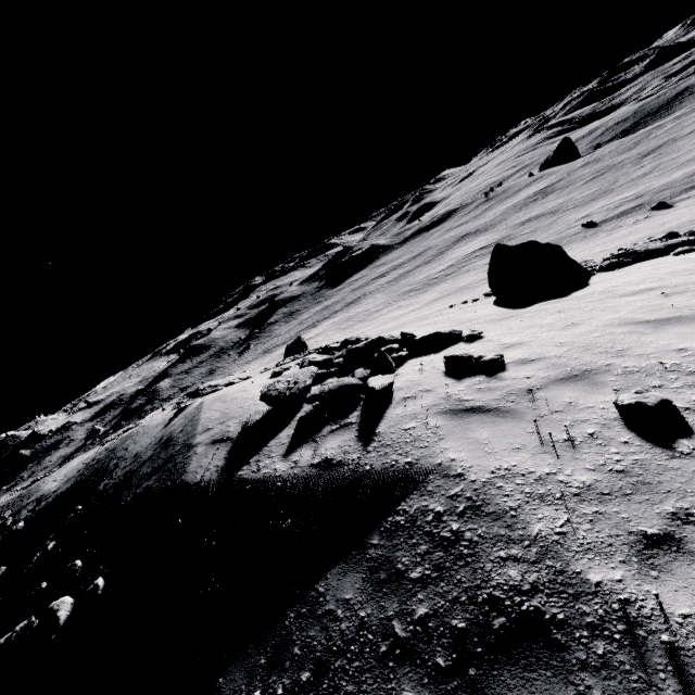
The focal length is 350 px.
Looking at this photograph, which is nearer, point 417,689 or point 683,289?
point 417,689

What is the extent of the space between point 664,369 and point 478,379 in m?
2.60

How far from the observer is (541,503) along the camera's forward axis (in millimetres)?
3518

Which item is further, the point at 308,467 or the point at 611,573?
the point at 308,467

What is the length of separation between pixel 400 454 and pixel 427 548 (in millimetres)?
1461

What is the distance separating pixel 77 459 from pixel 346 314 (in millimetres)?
46022

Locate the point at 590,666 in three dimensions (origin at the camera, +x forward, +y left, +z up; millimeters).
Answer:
(2402, -1678, -2203)

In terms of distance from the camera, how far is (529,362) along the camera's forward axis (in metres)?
6.53

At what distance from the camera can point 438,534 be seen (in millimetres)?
3789

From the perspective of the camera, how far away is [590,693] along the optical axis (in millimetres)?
2305

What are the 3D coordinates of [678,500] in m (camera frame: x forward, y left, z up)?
(3.11, -2.96, -1.37)

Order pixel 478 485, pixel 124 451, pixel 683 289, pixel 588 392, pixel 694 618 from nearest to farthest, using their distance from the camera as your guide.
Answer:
pixel 694 618, pixel 478 485, pixel 588 392, pixel 683 289, pixel 124 451

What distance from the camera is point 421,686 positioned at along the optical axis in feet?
9.25

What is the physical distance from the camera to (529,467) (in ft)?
13.1

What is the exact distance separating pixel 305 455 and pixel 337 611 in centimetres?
264

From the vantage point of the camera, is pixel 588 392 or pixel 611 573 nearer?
pixel 611 573

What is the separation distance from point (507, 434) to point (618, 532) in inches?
67.2

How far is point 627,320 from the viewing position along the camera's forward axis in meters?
6.98

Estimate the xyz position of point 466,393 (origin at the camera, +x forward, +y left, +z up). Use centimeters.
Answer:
(611, -209, -81)

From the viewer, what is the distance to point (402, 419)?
5934 millimetres

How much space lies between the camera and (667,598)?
2486mm

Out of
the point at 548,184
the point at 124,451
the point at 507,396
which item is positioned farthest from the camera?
the point at 548,184

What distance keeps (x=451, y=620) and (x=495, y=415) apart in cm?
284
